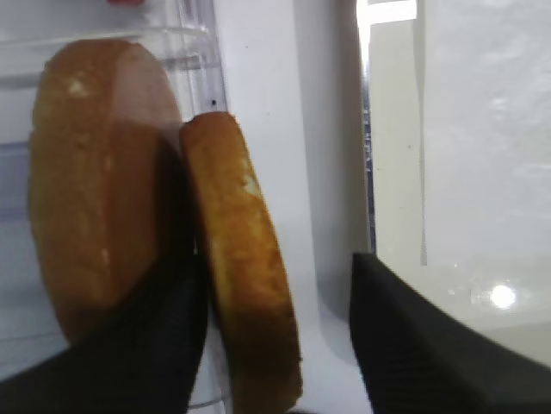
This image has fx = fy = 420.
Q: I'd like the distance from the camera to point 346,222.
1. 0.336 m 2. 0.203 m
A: 2
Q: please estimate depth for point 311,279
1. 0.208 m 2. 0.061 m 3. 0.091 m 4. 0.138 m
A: 1
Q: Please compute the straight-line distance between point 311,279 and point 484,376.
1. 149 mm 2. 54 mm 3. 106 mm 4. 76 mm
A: 1
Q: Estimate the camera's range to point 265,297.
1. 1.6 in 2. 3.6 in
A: 2
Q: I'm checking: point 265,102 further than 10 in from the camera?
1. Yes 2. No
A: 2
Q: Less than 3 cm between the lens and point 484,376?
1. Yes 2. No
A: 2
